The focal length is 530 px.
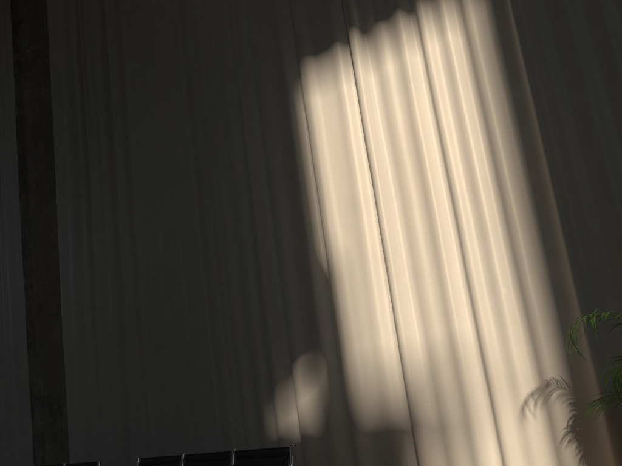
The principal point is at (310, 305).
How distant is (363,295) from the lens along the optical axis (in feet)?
15.6

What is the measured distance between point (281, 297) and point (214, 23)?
327 cm

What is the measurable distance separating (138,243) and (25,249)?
8.89 ft

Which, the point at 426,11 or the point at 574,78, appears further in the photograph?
the point at 426,11

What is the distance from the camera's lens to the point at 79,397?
22.2ft

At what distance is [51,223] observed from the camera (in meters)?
7.73

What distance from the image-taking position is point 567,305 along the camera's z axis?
3.88 meters

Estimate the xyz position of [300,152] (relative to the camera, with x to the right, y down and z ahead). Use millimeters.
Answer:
(-104, -1495, 5227)

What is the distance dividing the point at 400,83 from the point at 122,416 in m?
4.73

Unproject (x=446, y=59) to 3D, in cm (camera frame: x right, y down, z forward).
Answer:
(114, -207, 450)

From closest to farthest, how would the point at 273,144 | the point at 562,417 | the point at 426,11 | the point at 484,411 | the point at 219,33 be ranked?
the point at 562,417
the point at 484,411
the point at 426,11
the point at 273,144
the point at 219,33

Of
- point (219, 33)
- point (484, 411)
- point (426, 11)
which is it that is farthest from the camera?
point (219, 33)

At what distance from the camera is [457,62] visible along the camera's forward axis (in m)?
4.43

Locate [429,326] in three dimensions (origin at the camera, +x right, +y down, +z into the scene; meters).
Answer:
(0.98, 0.18, 4.39)

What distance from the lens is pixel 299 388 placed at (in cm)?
499

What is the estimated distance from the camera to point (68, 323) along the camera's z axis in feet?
23.2

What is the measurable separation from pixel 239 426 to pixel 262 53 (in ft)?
12.7

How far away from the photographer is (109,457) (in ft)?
21.3

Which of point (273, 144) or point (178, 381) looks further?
point (178, 381)

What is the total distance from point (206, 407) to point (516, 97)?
4127 millimetres

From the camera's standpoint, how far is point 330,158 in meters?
5.04

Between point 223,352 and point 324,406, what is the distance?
1.30 metres
